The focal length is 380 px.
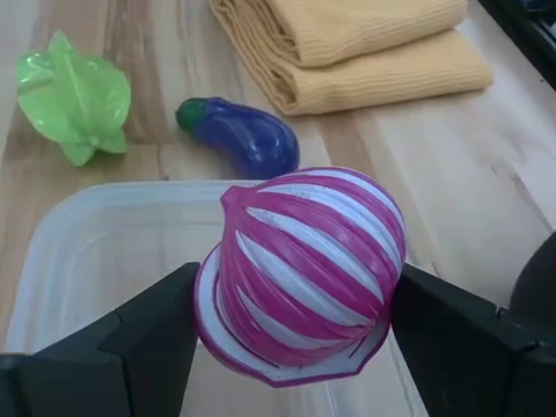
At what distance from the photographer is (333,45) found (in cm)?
23.8

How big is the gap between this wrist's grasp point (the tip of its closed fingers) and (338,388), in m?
0.076

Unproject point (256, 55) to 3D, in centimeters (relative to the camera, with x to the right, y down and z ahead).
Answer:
(-1.5, -10.2, 25.1)

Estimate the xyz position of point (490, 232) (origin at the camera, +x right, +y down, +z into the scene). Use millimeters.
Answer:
(124, 14, 225)

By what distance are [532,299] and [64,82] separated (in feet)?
0.749

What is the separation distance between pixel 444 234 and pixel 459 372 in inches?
6.10

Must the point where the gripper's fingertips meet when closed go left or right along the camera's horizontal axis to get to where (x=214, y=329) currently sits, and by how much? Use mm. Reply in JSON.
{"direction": "left", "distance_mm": 19}

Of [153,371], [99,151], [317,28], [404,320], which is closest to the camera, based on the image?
[153,371]

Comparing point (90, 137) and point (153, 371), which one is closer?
point (153, 371)

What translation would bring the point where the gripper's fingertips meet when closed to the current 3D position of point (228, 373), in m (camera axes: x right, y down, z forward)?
(-0.024, 0.047, 0.040)

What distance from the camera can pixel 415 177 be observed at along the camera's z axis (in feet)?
0.778

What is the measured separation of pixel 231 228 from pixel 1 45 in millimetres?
235

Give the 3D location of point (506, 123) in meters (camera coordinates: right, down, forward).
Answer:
(0.171, -0.064, 0.291)

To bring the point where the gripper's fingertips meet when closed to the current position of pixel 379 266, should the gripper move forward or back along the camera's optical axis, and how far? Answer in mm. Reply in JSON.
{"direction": "back", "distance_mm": 25}

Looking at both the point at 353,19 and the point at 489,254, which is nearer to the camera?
the point at 489,254

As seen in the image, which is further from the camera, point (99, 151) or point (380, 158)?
point (380, 158)

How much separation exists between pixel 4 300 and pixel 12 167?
0.070m

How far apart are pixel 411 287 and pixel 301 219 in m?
0.032

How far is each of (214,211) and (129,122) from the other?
11.1 centimetres

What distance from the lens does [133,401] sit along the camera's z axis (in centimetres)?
6.0

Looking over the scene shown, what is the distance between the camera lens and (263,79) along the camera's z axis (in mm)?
249

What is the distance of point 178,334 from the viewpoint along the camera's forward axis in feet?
0.267

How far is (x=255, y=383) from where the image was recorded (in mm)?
150

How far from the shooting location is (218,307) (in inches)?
3.41

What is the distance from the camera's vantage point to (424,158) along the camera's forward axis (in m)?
0.249

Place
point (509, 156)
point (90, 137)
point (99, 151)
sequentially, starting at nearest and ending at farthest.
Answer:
point (90, 137), point (99, 151), point (509, 156)

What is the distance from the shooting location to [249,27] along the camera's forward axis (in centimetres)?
25.4
